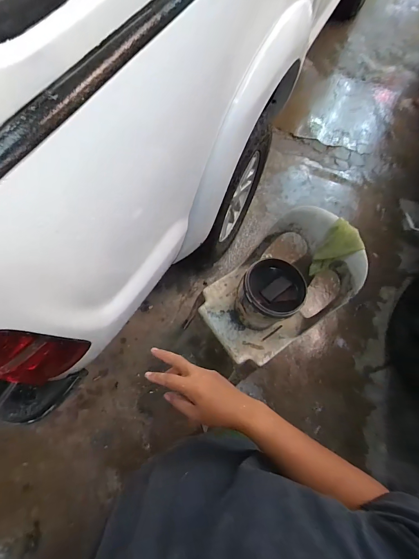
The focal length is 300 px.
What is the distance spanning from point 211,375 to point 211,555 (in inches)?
9.55

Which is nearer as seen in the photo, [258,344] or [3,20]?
[3,20]

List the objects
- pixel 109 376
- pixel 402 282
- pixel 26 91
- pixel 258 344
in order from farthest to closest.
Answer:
1. pixel 402 282
2. pixel 109 376
3. pixel 258 344
4. pixel 26 91

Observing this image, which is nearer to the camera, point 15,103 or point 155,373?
point 15,103

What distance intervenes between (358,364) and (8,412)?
160.1 cm

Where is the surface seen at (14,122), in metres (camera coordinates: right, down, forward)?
(-0.220, -0.176, 0.335)

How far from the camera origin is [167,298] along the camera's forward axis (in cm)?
167.4

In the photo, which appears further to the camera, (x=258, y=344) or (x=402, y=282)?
(x=402, y=282)

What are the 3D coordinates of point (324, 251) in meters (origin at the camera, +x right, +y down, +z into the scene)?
(0.428, -0.100, 1.134)

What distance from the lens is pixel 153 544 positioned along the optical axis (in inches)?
10.89

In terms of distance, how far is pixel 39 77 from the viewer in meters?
0.340

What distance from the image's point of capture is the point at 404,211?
2304 millimetres

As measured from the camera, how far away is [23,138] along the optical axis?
1.137ft

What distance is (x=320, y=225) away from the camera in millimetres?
1105

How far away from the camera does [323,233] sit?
111.2cm

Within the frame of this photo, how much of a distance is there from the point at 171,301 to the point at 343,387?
100.2 centimetres

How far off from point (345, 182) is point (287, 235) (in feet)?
2.926

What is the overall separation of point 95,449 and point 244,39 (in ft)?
5.143

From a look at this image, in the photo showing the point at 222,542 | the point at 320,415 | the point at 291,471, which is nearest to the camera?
the point at 222,542

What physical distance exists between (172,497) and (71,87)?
518 millimetres

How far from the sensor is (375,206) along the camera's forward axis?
2467 millimetres

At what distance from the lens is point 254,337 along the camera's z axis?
122.0cm

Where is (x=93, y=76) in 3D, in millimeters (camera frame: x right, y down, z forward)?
(-154, -268, 401)
